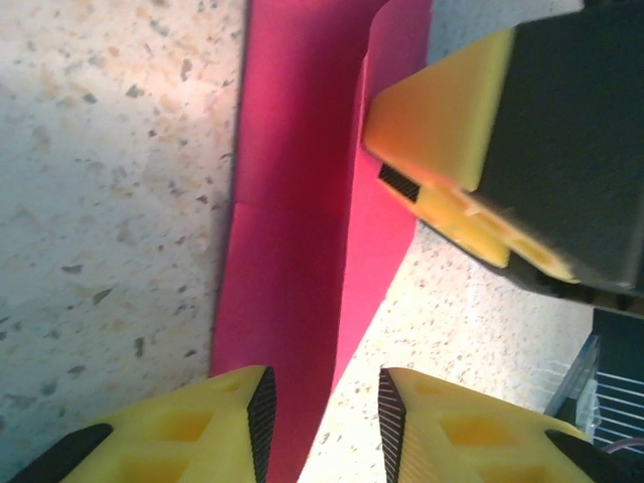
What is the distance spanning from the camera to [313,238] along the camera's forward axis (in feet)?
0.374

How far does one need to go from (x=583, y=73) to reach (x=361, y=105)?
5.2cm

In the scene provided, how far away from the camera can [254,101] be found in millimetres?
100

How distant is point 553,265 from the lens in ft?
0.282

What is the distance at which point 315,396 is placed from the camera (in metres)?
0.114

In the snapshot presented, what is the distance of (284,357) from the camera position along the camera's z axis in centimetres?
11.0

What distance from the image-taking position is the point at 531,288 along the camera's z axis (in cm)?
13.8

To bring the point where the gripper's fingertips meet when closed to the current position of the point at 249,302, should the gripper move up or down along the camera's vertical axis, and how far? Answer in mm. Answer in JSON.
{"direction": "up", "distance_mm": 18}

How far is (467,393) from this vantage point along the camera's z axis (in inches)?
2.89

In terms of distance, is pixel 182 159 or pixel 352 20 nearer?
pixel 182 159

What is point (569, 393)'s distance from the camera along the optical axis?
1.560 ft

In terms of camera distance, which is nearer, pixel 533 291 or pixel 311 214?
pixel 311 214

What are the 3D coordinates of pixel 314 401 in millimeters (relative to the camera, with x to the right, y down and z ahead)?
(-2, 47, 114)

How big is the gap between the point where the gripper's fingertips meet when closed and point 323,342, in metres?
0.022

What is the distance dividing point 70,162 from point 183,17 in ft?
0.135

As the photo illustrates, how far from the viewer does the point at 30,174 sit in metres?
0.068

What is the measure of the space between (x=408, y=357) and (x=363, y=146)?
0.099 m

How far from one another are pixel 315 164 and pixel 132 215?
0.052 meters

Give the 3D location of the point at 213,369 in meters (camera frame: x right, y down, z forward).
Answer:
(-0.027, 0.032, 0.098)

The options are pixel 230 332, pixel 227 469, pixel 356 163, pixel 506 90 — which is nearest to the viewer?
pixel 227 469

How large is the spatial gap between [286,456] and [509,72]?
112 mm

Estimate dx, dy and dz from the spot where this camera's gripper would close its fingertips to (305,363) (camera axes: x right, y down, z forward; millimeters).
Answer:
(-6, 1, 20)

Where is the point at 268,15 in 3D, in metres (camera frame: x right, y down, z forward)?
(-0.014, -0.058, 0.100)

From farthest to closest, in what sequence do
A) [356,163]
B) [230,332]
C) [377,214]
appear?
[377,214], [356,163], [230,332]

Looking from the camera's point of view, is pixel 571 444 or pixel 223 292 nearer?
pixel 571 444

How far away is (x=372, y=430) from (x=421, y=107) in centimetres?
12.4

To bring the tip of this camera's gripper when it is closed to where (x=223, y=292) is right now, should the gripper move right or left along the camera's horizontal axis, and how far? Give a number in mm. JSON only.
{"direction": "left", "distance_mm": 26}
